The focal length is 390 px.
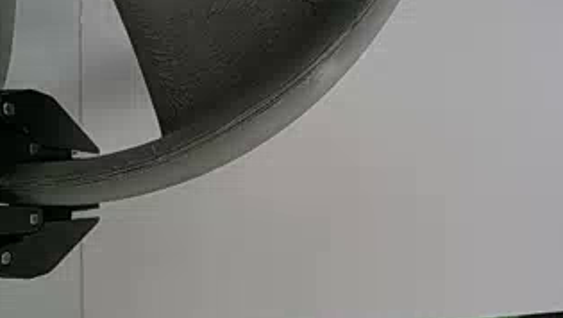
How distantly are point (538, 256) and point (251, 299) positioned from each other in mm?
283

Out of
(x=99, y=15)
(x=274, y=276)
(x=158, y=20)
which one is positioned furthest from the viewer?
(x=99, y=15)

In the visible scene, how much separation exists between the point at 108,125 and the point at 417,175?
30.7cm

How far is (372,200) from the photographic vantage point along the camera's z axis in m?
0.380

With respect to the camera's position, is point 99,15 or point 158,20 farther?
point 99,15

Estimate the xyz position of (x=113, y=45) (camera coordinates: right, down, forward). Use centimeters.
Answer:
(-17.1, -11.5, 38.6)

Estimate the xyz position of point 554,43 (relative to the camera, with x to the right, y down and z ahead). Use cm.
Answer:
(29.0, -12.2, 43.7)

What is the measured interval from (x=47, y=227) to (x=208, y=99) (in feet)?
0.221

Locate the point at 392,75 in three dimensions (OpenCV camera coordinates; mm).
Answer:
(112, -84, 410)

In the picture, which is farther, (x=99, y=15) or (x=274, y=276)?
(x=99, y=15)

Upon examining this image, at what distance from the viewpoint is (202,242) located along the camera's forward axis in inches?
13.92

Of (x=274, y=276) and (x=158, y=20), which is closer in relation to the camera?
(x=158, y=20)

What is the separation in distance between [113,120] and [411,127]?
29.6 cm

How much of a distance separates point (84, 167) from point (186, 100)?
0.139 ft

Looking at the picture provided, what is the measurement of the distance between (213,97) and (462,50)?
1.210 feet

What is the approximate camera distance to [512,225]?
0.390 meters

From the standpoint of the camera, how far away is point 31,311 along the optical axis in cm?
32.3

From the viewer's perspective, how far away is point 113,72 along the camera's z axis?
0.380 meters

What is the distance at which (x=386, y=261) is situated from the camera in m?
0.369

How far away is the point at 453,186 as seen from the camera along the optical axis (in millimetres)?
392

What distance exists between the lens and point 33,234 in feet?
0.357

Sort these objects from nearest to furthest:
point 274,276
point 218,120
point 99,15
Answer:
point 218,120, point 274,276, point 99,15

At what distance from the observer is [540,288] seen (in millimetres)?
379
